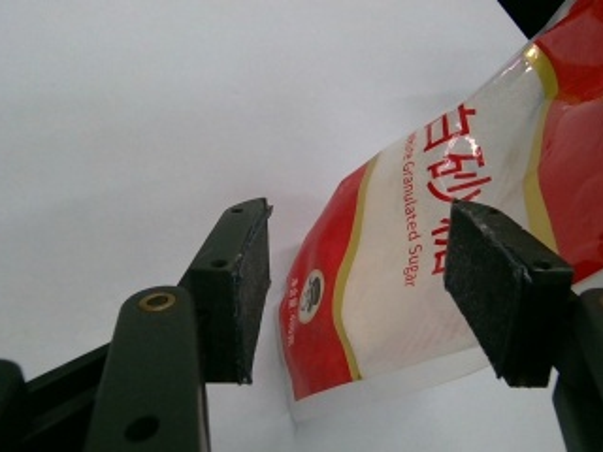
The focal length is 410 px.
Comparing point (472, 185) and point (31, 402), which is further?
point (472, 185)

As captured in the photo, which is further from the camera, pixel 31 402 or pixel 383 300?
pixel 383 300

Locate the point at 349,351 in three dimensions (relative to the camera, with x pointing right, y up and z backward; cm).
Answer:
(1.7, -4.5, -14.6)

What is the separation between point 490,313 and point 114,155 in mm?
186

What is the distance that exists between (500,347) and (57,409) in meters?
0.078

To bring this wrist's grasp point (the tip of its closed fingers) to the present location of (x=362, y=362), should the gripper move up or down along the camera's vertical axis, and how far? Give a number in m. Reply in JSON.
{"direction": "down", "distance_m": 0.045}

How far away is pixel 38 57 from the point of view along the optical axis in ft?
0.686

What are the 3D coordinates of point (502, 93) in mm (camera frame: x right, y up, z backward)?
(73, 48, -145)

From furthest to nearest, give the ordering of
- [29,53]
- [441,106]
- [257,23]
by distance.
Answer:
[441,106]
[257,23]
[29,53]

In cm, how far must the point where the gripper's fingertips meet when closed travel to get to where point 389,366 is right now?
5.1

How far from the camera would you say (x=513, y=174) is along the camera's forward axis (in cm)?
12.6

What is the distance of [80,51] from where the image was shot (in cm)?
22.2

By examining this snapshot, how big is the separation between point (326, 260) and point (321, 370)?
0.044 metres

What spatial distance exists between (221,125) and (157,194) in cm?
6.4

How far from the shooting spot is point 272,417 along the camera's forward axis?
179 millimetres

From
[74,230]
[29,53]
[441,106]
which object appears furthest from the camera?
[441,106]

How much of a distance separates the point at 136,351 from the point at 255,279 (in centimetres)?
3.5

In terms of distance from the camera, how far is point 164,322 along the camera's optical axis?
0.220ft

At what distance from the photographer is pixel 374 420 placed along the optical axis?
7.93 inches

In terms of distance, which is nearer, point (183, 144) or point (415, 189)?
point (415, 189)

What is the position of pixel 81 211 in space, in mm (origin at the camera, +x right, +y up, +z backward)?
(-97, 6, -184)

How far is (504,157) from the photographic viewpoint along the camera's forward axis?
0.440ft

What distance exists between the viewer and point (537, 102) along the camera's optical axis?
5.24 inches

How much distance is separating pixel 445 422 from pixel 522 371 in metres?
0.170

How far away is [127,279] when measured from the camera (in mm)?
179

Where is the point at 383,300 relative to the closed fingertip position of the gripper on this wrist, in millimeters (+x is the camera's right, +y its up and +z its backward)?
(15, -24, -33)

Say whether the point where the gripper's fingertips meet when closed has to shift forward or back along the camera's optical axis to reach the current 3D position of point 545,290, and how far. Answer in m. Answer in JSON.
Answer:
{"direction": "back", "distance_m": 0.042}
